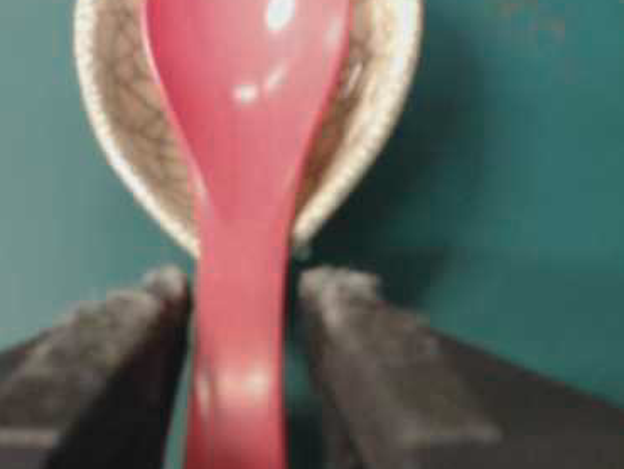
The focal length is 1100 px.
small crackled off-white dish position in the image: (370,63)
the spot at pixel (194,103) depth from viewpoint (meters): 0.203
the spoon located at (238,179) z distance from camera (meters): 0.190
